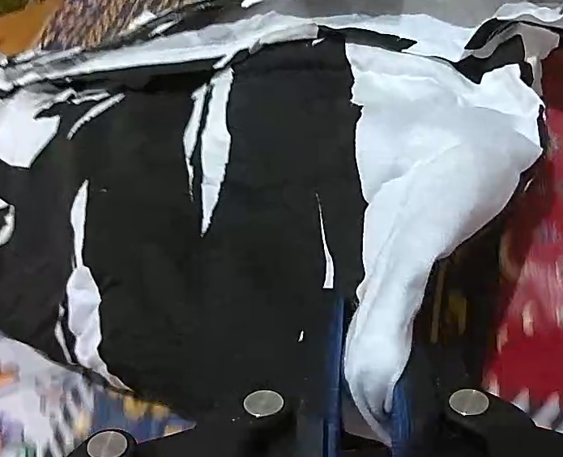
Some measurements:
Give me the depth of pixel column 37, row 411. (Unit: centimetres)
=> It's 19.8 cm away.
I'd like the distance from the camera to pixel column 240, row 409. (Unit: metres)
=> 0.081 m, roughly.
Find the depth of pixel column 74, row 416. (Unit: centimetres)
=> Somewhere near 19.6 cm.
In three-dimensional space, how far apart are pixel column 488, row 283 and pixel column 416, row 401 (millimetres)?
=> The distance is about 88 mm.
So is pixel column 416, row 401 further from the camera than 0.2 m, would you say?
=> nope
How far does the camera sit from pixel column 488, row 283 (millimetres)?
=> Approximately 156 mm.
